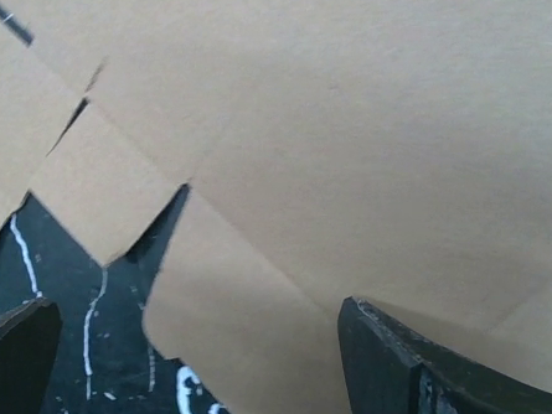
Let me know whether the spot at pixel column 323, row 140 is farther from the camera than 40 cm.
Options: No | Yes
No
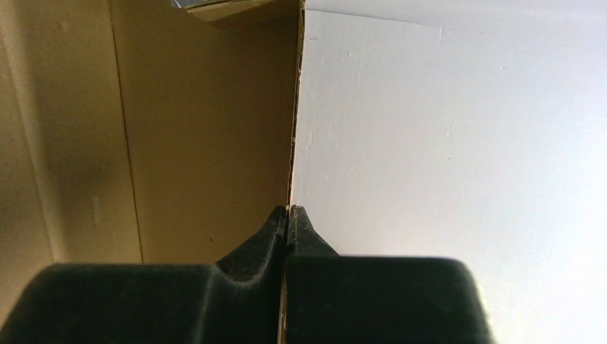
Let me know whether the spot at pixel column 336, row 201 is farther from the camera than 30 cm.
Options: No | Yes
Yes
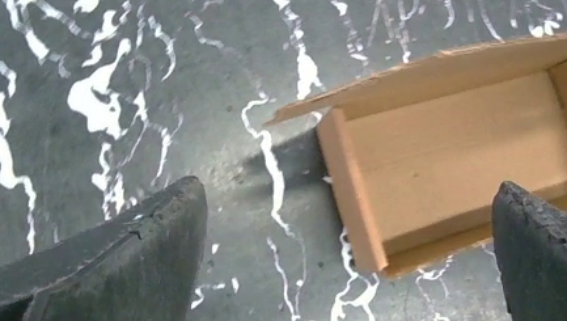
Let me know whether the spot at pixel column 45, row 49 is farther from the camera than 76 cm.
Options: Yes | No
No
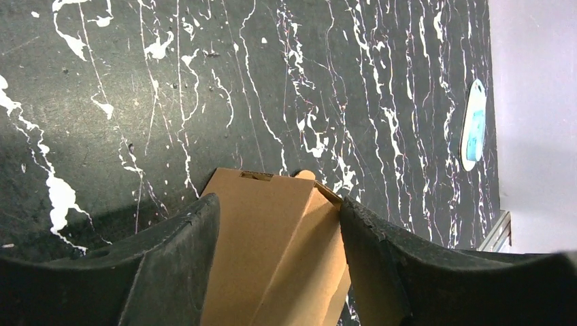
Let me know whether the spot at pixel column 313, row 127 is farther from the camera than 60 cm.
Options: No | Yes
No
